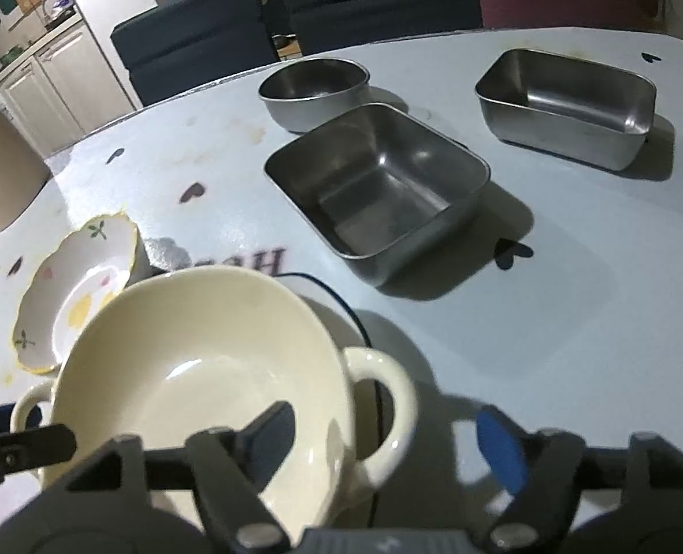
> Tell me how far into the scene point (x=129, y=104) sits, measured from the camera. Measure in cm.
206.1 cm.
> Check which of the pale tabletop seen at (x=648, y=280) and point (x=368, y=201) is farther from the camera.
Point (x=368, y=201).
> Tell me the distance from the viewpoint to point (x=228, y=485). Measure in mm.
68 mm.
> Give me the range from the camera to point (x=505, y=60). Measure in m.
0.313 m.
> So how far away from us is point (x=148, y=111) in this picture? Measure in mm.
560 mm.
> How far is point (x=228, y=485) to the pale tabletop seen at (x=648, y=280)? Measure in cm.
25.1 cm.
